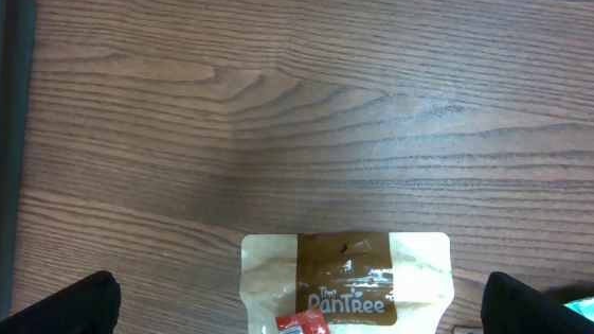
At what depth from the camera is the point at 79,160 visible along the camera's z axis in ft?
0.930

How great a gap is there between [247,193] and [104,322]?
0.600 ft

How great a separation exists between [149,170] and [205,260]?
0.086 metres

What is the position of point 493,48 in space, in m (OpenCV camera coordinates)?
(0.141, -0.085, 0.244)

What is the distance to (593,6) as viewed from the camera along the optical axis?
235mm

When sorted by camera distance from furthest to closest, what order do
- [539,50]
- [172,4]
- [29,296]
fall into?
[29,296], [172,4], [539,50]

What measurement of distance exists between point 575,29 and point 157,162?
32.2 cm

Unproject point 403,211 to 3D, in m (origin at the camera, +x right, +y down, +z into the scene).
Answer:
(0.080, 0.033, 0.257)

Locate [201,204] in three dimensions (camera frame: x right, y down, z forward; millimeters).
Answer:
(-76, 30, 274)

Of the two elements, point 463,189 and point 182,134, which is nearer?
point 463,189

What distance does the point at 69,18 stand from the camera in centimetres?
27.8

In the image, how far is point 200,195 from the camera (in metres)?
0.274

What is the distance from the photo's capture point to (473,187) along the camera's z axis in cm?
25.0

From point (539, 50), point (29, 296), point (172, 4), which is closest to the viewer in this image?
point (539, 50)

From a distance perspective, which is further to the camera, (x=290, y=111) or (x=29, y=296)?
(x=29, y=296)

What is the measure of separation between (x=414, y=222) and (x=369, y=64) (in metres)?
0.122

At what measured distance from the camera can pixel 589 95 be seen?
0.238 meters

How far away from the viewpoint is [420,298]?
0.796ft

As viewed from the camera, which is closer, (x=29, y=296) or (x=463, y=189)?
(x=463, y=189)

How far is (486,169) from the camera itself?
24.9 centimetres

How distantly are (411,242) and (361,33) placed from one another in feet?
0.521

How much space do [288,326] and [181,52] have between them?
220 mm

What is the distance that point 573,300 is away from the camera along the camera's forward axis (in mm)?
247
